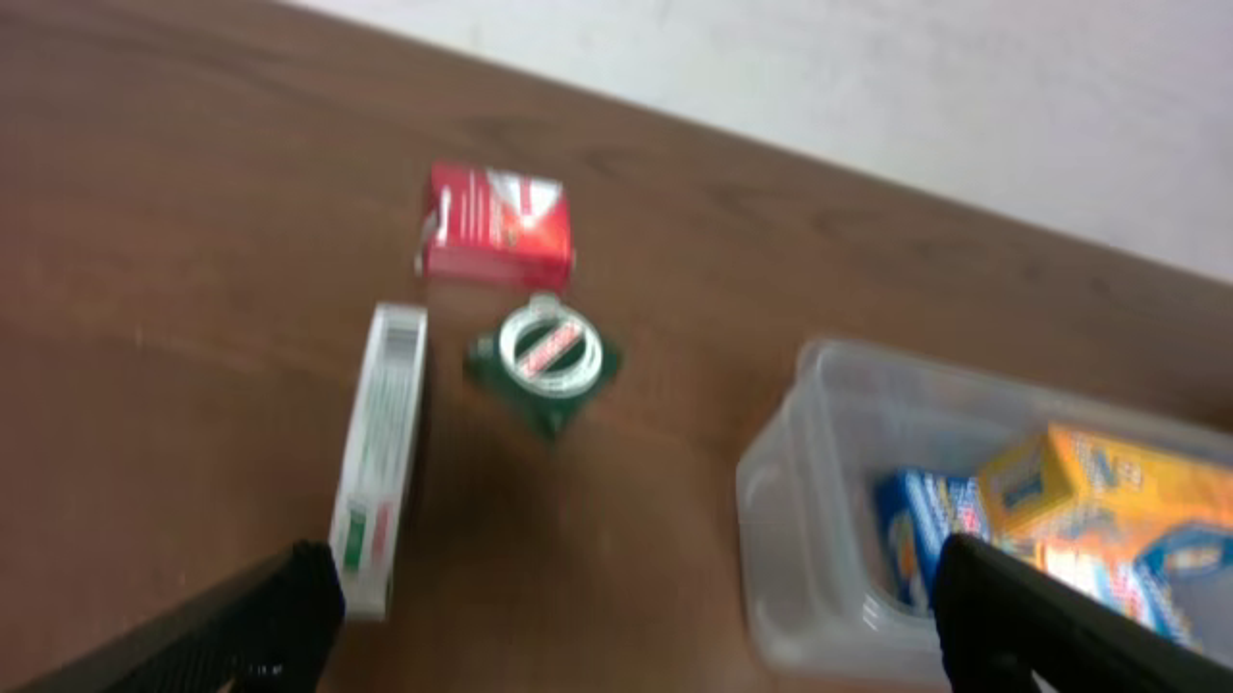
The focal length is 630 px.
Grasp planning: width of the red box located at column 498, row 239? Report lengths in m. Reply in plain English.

My estimate is 0.087 m.

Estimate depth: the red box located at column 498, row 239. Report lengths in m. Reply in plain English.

It's roughly 0.367 m from the lens.

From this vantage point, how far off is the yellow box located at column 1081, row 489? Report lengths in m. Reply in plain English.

0.304 m, roughly.

